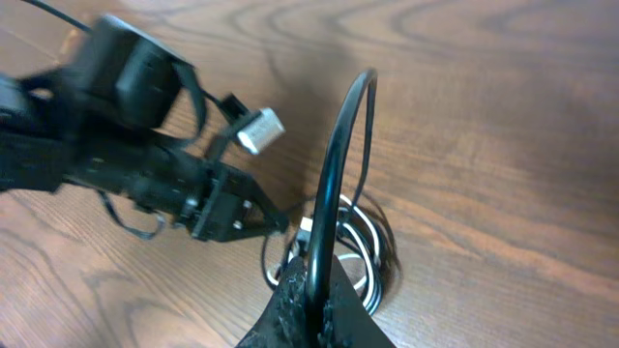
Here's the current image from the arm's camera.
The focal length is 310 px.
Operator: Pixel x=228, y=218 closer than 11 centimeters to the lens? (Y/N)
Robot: N.
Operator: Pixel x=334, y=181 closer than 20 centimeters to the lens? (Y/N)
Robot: Y.
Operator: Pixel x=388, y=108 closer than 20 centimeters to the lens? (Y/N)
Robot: N.
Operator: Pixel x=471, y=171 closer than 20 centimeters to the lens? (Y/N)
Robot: N.
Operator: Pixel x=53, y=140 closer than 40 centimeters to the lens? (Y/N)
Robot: Y.
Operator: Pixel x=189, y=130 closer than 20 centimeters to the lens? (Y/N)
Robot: N.
